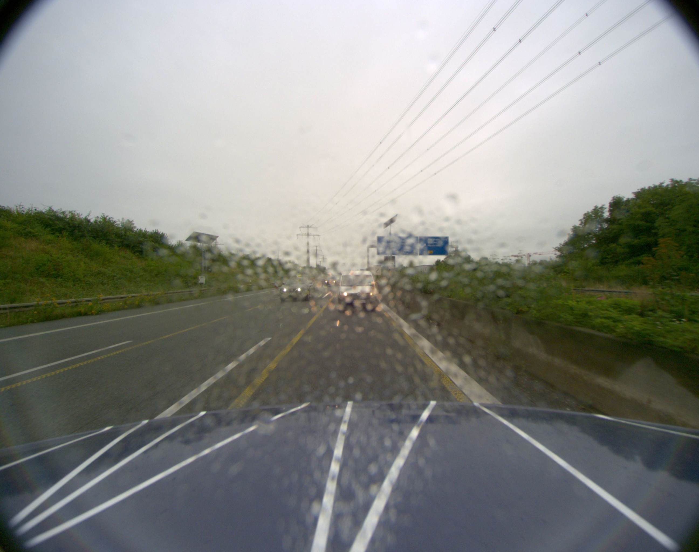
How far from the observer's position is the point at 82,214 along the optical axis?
22.0m

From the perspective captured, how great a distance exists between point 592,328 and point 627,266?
3573 cm

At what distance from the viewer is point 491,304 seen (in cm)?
512

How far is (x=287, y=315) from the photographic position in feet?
35.3

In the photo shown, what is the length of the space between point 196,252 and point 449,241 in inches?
1931

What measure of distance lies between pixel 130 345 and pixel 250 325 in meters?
3.17

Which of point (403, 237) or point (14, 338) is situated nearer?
point (14, 338)

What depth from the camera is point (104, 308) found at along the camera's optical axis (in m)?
11.8

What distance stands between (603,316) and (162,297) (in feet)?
64.5

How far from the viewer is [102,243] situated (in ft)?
72.2

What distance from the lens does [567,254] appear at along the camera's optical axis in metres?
38.6

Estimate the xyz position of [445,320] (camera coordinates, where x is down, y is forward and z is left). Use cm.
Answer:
(119, 704, -272)

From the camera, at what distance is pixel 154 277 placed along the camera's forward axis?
71.6 ft

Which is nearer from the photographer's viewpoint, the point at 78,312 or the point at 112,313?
the point at 78,312

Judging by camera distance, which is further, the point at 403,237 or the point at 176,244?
the point at 403,237

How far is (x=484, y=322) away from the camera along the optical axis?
4983 millimetres

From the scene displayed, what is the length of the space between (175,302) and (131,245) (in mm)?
13343

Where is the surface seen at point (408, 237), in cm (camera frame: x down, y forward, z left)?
(-921, 5493, -1288)

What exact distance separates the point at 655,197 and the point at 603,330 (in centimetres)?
3868

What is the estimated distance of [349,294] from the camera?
10272mm

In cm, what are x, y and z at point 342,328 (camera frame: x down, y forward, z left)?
(158, 774, 25)

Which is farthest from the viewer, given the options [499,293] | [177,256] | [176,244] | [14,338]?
[176,244]

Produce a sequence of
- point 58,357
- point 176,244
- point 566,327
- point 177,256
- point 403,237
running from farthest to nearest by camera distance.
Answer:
point 403,237 → point 176,244 → point 177,256 → point 58,357 → point 566,327
